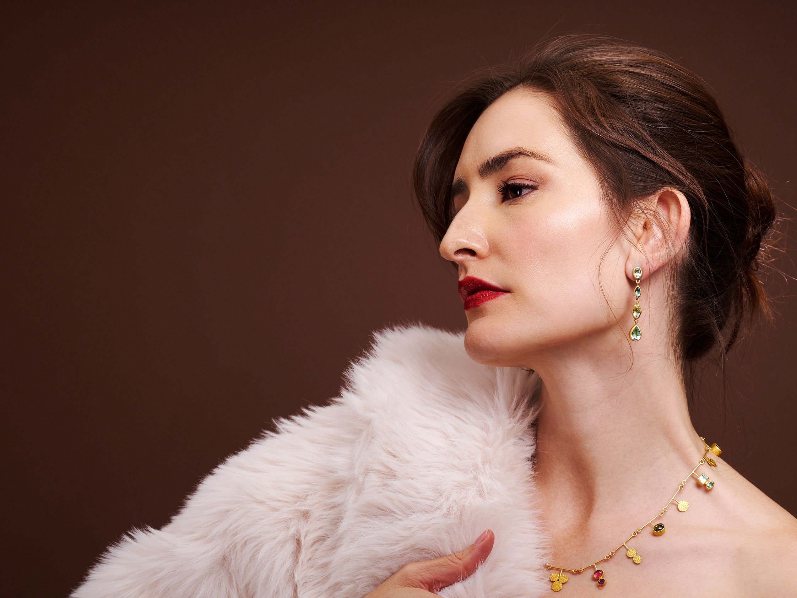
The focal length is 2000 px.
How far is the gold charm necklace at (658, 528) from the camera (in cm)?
139.5
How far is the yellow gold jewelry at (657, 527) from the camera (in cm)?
139.5
